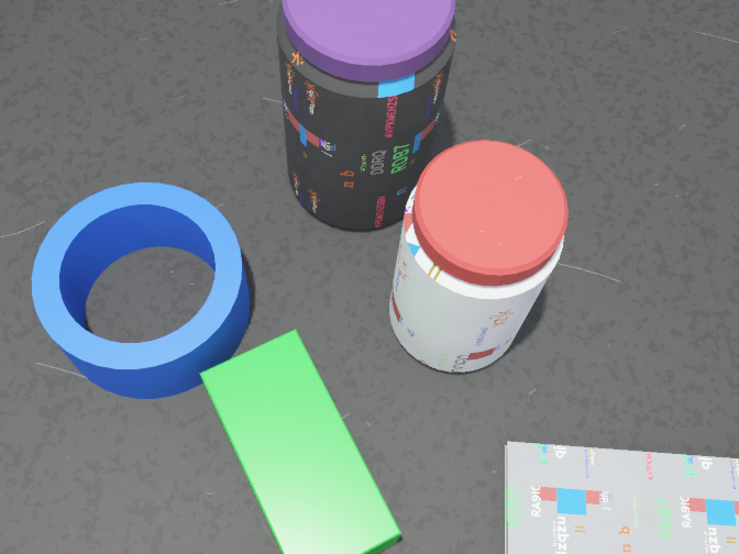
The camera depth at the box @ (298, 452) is 40.0 centimeters.
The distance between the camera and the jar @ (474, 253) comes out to 34.8 centimeters.
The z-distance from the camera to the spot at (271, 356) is 41.9 centimeters.
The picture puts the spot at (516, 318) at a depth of 39.6 centimeters.
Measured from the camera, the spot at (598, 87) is 54.2 centimeters away.
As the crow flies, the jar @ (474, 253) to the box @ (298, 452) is 13.0 centimeters.
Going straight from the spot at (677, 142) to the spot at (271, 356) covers 29.1 centimeters.
